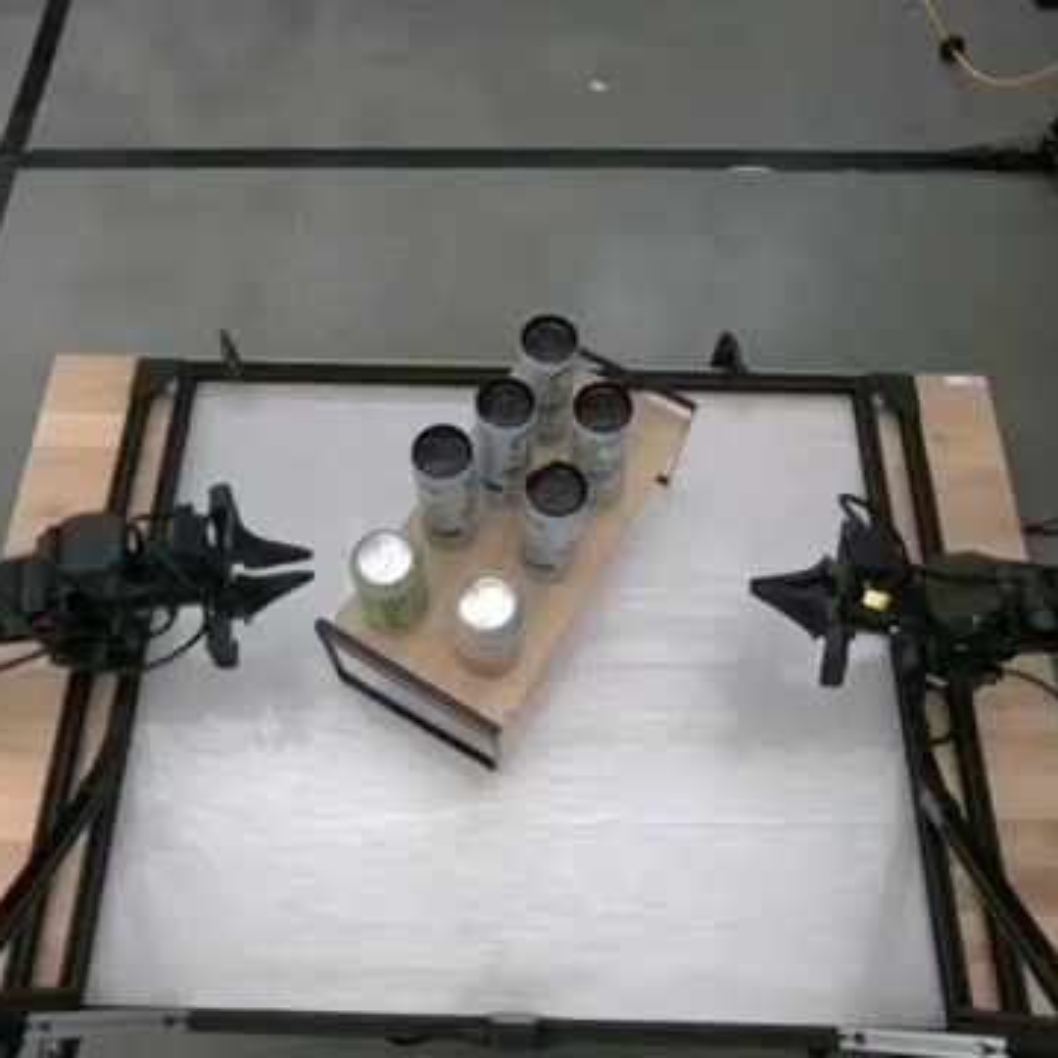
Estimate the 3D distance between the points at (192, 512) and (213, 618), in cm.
9.8
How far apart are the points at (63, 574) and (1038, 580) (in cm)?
88.2
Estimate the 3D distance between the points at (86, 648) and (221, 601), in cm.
16.7
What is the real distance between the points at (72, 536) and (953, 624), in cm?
77.1
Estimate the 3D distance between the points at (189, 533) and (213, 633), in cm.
9.2
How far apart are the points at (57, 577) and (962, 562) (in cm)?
80.2
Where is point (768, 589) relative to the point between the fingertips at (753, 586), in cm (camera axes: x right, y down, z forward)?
1.0, 0.2, -1.6
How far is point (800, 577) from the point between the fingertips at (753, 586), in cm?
4.7
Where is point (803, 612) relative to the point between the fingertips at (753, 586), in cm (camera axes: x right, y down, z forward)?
4.3, 2.5, -2.2
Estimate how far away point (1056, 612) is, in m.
0.834
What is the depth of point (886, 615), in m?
0.876
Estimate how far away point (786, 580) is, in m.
0.931
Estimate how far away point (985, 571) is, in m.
0.793
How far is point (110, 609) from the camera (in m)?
0.887
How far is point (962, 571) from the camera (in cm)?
79.6
